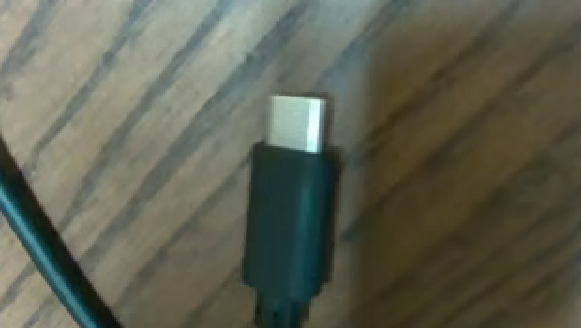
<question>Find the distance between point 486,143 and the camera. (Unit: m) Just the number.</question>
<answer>0.084</answer>
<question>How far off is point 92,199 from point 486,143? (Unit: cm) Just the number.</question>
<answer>6.2</answer>
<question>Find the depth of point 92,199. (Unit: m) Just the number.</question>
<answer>0.099</answer>
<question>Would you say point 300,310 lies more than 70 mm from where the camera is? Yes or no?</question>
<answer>yes</answer>
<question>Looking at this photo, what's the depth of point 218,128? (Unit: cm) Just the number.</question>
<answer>9.2</answer>
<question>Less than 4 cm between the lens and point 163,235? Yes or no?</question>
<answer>no</answer>
